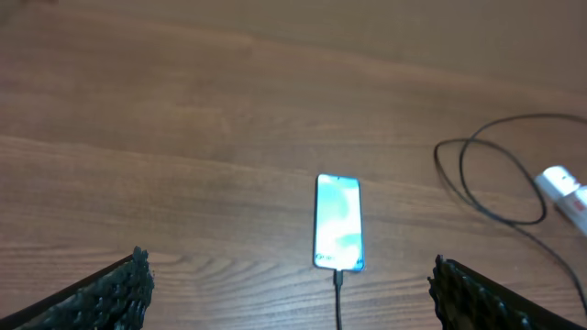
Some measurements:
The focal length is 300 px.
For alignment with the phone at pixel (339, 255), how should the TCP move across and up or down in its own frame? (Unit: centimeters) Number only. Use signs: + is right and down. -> [6.7, 24.1]
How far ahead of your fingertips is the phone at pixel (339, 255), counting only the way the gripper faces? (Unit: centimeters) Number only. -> 26.7
